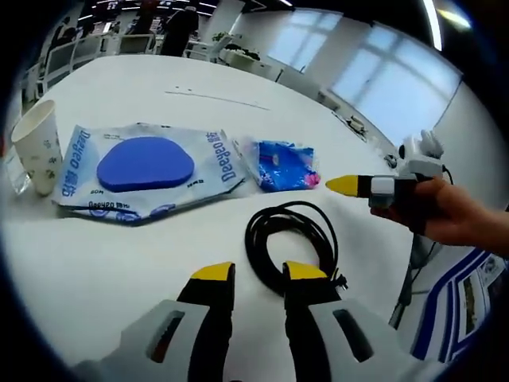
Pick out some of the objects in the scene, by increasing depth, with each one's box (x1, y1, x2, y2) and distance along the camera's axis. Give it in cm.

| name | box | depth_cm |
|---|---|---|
| coiled black cable | [245, 201, 348, 297] | 16.6 |
| blue tissue packet | [258, 141, 321, 192] | 24.8 |
| white chair | [277, 67, 321, 100] | 133.5 |
| white chair | [185, 35, 234, 63] | 157.3 |

